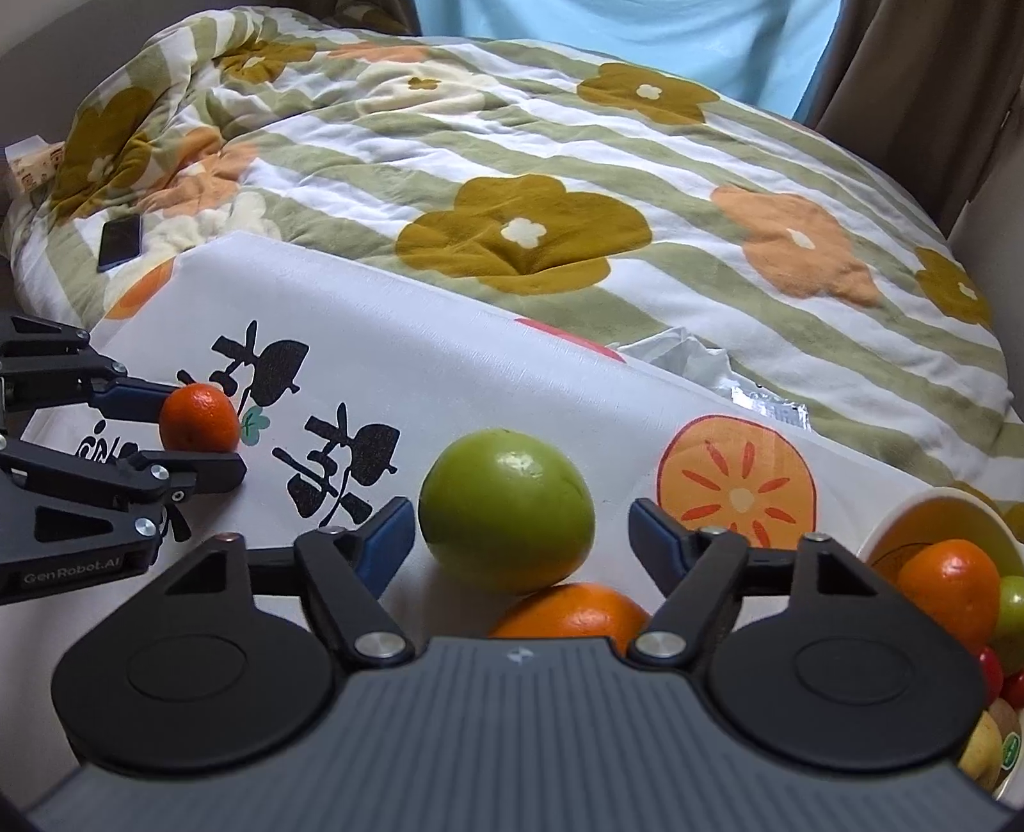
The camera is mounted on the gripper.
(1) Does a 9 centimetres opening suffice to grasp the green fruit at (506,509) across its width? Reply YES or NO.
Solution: YES.
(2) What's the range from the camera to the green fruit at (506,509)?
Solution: About 13.0 centimetres.
